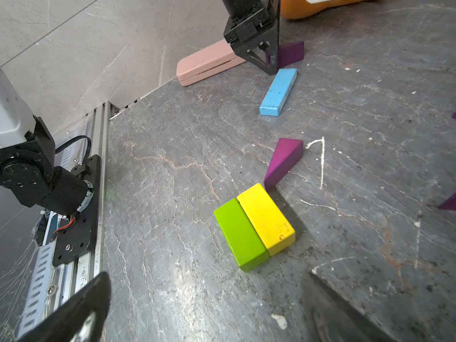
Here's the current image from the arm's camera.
Which lies nearer to the arm's fingertips, the yellow brick near [267, 217] or the loose purple wedge near [283, 162]? Tell me briefly.
I'd say the yellow brick.
What forward advance puts the fingertips level with the pink case near [205, 65] (cm)? Tell me briefly.
About 38.2 cm, forward only.
So if I just push forward from here, do I pass within 4 cm of the pink case near [205, 65]?
nope
